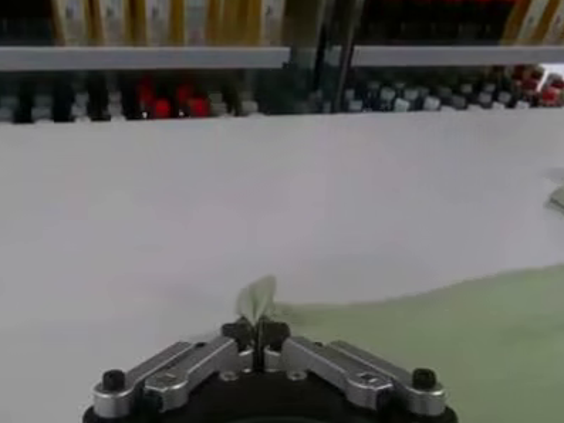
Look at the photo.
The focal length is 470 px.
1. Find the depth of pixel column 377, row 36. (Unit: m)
Depth: 1.012 m.
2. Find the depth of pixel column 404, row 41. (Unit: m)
Depth: 1.033 m.
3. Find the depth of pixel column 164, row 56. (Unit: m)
Depth: 0.831 m.
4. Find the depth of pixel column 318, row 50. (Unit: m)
Depth: 0.874 m.
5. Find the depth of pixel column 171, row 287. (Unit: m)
Depth: 0.261 m.
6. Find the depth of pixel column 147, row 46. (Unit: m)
Depth: 0.833 m.
